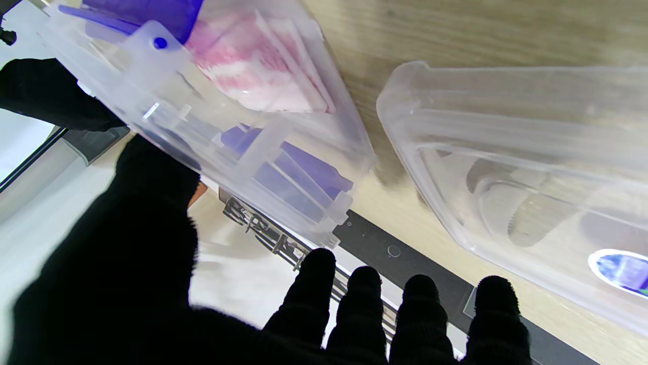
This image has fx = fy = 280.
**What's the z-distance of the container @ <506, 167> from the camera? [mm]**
95

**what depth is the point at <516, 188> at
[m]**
0.101

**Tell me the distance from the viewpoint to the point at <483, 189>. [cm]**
11.5

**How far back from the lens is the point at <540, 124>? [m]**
0.073

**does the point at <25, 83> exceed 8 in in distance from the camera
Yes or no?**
Yes.

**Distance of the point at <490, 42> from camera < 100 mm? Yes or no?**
Yes.

